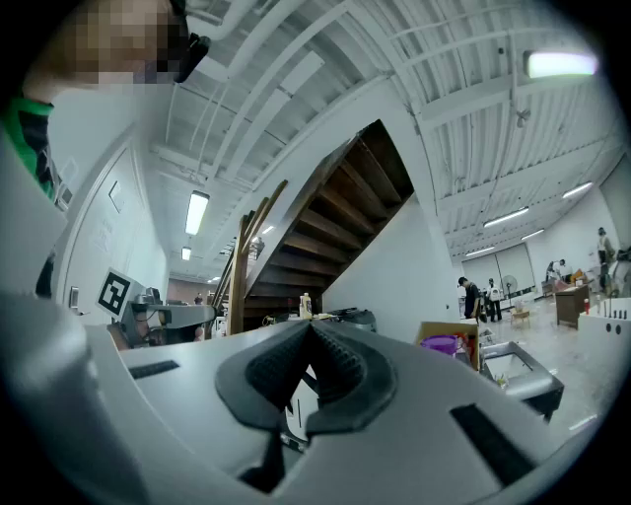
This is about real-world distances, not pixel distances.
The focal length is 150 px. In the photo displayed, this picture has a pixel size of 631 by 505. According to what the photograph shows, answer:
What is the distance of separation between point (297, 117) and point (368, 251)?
1822mm

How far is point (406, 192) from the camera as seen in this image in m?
1.78

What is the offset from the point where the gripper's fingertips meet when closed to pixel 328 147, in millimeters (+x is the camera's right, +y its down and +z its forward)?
(137, -877, 970)

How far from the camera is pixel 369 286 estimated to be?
1.95 meters

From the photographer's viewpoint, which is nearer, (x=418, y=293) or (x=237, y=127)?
(x=237, y=127)

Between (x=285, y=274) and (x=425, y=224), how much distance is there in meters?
1.93

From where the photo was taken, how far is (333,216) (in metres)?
1.58

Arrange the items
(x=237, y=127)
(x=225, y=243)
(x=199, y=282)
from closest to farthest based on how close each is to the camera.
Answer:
(x=237, y=127) < (x=225, y=243) < (x=199, y=282)

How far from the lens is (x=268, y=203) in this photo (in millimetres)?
1552

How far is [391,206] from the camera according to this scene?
1.90 metres

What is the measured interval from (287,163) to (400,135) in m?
0.99

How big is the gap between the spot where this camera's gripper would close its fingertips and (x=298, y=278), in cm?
195.2

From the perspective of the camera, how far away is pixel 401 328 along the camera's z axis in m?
1.53

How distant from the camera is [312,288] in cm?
244.3

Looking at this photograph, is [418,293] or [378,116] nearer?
[378,116]

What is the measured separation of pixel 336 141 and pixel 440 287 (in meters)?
1.86

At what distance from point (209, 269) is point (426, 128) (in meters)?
6.47

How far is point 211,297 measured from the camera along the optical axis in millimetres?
2890

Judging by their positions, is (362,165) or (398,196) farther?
(398,196)

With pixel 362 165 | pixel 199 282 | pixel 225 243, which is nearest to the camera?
pixel 362 165

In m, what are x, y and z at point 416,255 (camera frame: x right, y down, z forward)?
(1.293, 0.096, 1.635)

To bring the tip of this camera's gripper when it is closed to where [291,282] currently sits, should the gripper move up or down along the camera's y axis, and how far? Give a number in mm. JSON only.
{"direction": "down", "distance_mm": 400}

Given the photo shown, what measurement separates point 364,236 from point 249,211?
5.413ft

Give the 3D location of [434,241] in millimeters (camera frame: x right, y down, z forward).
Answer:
(1523, -89, 1562)

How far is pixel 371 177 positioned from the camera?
55.55 inches

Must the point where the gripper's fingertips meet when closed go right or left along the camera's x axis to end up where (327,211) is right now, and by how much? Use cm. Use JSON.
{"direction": "right", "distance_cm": 15.9}

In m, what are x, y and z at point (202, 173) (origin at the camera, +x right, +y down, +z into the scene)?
(-1.080, -0.738, 1.169)
